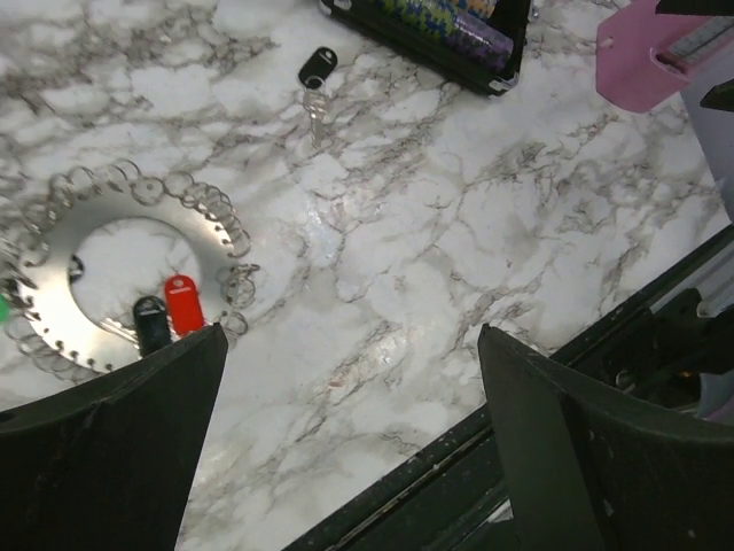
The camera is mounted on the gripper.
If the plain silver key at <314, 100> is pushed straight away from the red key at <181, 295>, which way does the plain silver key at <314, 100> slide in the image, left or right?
right
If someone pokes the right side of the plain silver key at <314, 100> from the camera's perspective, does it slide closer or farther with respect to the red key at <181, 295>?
closer
